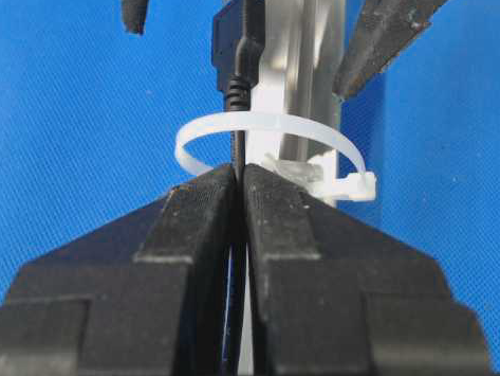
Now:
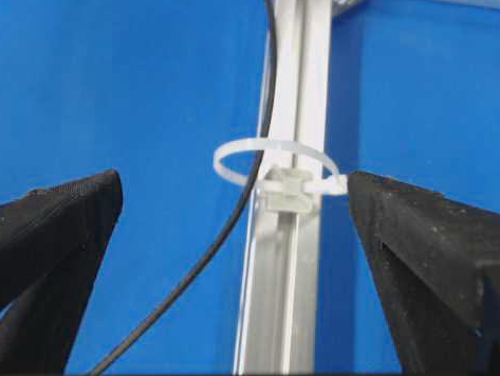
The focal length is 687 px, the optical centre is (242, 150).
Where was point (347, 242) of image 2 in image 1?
hidden
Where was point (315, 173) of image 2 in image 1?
[327, 168]
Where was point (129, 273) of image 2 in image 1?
hidden
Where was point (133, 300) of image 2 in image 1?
hidden
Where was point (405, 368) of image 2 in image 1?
on the gripper
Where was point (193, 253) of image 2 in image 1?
hidden
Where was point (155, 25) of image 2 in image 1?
out of view
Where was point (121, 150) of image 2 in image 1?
[50, 133]
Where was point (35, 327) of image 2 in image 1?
on the gripper
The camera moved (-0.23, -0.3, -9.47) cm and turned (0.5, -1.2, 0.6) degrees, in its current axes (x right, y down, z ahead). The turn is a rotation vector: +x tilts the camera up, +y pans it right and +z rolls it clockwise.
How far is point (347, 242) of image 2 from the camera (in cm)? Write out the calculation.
Match in image 1: hidden, so can't triangulate
Depth ≈ 31.9 cm
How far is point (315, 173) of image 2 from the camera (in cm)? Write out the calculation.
Match in image 1: (327, 168)
Lens distortion: small
With the camera's turn undone = (327, 168) rotated by (-0.5, 1.2, -0.6) degrees = (342, 173)
Shift in x = 342 - 315 = 27 px
Pixels from centre = 342 - 242 = 100 px
Depth = (focal length × move right - pixels from centre × move ahead) / shift = (687 × (-0.23) - 100 × (-9.47)) / 27 = (-158.01 - (-947)) / 27 = 788.99 / 27 = 29.2 cm
